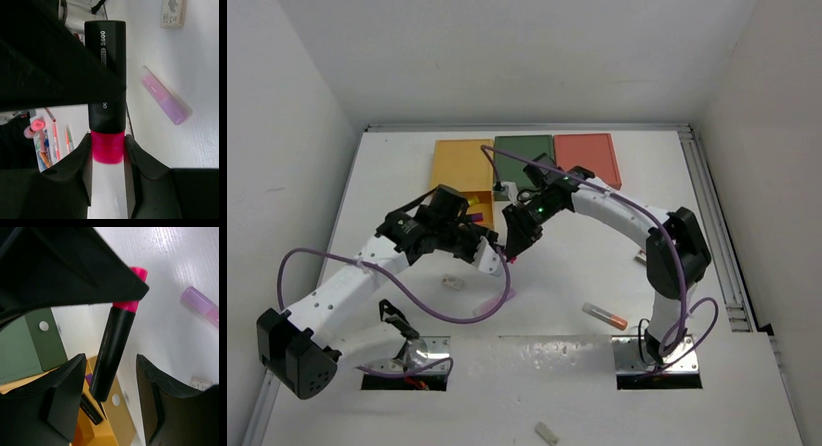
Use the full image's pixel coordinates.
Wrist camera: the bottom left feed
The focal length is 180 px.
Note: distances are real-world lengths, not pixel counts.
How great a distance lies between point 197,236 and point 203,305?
0.103 meters

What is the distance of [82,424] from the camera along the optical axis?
1.376 ft

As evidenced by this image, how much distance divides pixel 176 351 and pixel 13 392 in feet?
0.888

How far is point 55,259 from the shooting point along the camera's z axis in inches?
4.15

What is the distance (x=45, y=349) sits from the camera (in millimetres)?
388

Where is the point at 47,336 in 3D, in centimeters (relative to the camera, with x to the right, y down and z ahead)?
(-13.7, 0.1, 40.3)

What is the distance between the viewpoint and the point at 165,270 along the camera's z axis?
287 mm

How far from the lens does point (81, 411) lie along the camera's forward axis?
16.41 inches

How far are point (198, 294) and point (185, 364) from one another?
4.56 inches

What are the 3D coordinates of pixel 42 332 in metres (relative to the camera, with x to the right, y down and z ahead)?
(-0.146, -0.009, 0.394)

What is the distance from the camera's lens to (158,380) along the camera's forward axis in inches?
3.42

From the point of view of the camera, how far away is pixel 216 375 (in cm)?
27.2

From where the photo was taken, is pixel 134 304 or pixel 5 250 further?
pixel 134 304

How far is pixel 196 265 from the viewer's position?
262mm

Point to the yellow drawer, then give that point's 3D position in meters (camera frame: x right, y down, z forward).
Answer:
(108, 420), at (-0.001, 0.146, 0.311)

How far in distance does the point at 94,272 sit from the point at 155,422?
0.300 ft

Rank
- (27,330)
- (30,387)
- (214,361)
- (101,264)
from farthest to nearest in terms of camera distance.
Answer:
(27,330) > (214,361) > (101,264) > (30,387)

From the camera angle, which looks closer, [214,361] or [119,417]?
[214,361]
